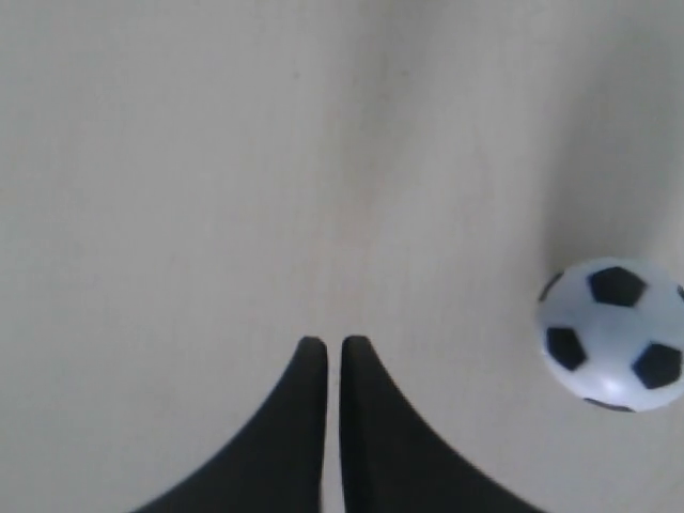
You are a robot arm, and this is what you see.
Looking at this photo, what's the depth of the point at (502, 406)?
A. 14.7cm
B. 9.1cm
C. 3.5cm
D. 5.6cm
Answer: A. 14.7cm
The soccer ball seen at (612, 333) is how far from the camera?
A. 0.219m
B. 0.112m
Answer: B. 0.112m
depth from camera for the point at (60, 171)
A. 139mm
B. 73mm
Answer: A. 139mm
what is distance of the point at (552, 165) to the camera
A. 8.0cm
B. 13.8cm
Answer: B. 13.8cm
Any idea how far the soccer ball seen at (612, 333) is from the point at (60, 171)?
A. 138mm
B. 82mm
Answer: A. 138mm
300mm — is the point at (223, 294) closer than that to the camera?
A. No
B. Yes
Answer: B. Yes
